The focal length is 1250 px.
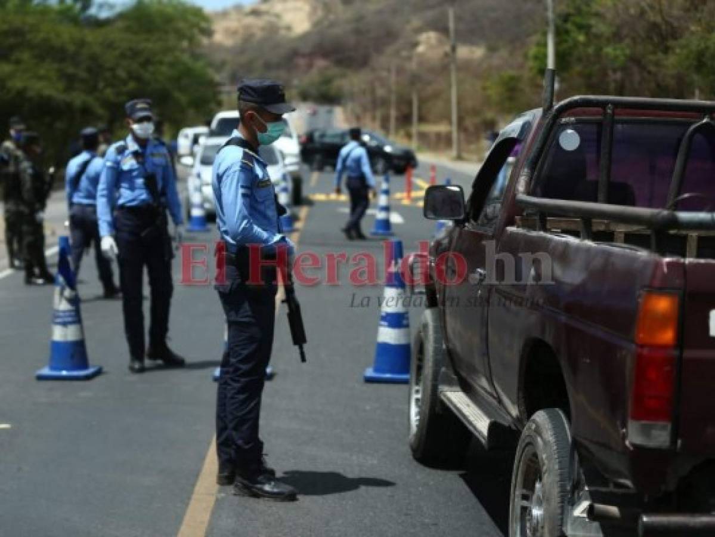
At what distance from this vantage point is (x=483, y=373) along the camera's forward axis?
586 centimetres

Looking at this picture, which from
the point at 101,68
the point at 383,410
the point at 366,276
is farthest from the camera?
the point at 101,68

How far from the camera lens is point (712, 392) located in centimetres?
386

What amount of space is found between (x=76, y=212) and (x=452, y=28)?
51237mm

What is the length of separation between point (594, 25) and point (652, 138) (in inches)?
803

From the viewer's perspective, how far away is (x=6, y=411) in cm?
845

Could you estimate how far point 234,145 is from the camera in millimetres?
6371

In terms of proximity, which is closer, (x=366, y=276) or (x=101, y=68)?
(x=366, y=276)

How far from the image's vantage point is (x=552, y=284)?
4.64 meters

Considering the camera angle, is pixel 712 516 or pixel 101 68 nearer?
pixel 712 516

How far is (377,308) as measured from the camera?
13.4 meters

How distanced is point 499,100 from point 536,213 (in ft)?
162

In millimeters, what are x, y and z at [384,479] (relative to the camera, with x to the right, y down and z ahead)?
(149, 1147, 6816)

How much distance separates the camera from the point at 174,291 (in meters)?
14.7

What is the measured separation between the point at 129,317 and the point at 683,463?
6316mm

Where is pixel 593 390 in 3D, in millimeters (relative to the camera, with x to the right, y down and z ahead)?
(793, 410, 4207)

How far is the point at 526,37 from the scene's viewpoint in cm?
5081

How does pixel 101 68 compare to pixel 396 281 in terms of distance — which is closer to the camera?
pixel 396 281

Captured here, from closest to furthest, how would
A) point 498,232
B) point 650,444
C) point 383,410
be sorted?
point 650,444 → point 498,232 → point 383,410

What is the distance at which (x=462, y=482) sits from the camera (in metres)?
6.82

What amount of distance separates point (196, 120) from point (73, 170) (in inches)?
2565

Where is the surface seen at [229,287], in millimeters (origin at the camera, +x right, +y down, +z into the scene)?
(-649, 95, 6340)

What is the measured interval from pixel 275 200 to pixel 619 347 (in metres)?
2.88
